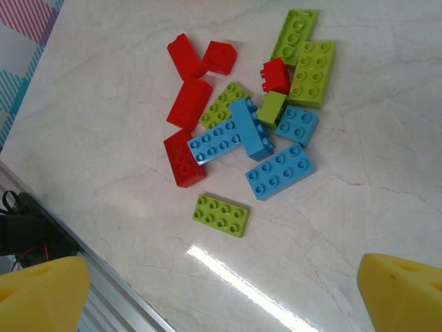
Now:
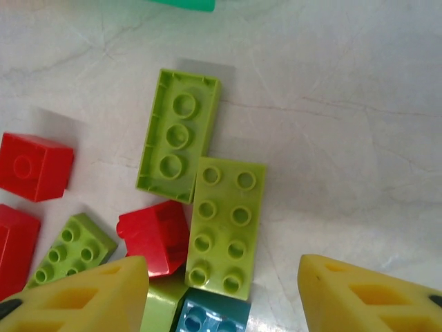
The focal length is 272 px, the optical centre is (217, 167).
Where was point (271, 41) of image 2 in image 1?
out of view
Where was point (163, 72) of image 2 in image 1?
[289, 11]
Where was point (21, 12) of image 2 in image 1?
out of view
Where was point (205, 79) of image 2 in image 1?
[309, 12]
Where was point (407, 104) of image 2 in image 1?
[412, 16]
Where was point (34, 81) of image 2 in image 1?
[221, 27]
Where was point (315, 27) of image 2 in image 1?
out of view
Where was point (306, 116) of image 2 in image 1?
[358, 27]
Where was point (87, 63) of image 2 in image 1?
[249, 16]
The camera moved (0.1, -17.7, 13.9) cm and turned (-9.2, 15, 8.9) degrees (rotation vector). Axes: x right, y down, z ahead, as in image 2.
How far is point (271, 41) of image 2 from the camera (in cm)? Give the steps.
In image 1: out of view, so can't triangulate
Depth by eye: about 13.8 cm
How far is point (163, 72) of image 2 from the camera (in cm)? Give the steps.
In image 1: (289, 11)
Lens distortion: small
Corrected for the turn = (289, 11) rotated by (9.2, -15, -8.9) degrees = (190, -53)
Disparity in y = -53 - 72 = -125 px
Pixels from centre = -53 - 167 = -220 px
Depth = (focal length * move down - pixels from centre * move ahead) / disparity = (272 * (-17.7) - (-220) * 13.9) / (-125) = (-4814.4 - (-3058)) / (-125) = -1756.4 / (-125) = 14.1 cm
